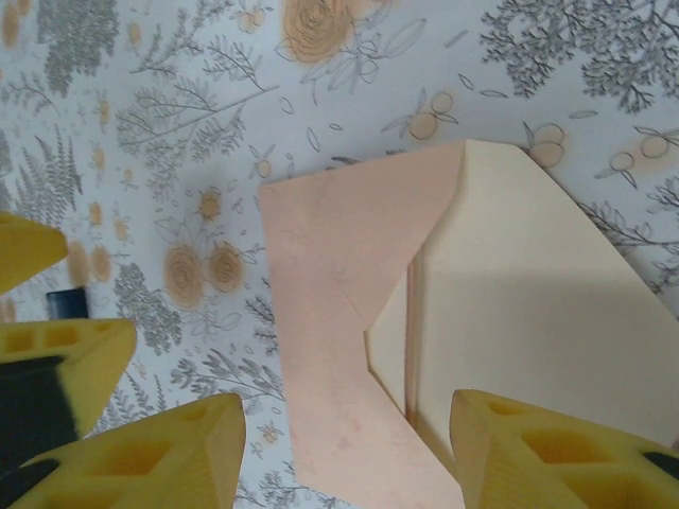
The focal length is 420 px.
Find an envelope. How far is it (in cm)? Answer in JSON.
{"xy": [449, 255], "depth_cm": 16.4}
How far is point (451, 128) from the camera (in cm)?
16.0
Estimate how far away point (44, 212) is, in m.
0.38
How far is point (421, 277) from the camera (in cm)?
17.2
